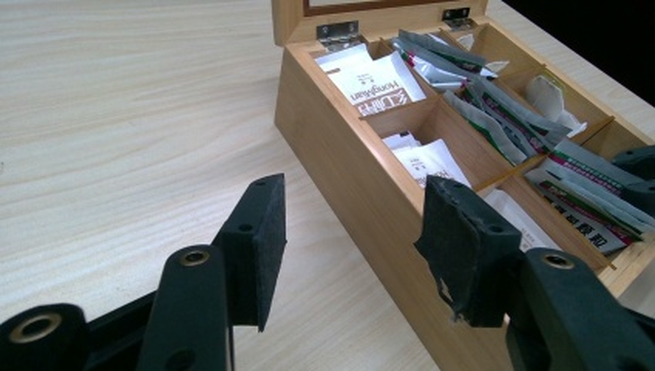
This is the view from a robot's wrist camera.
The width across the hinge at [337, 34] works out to two centimetres.
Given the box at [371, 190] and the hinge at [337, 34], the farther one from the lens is the hinge.
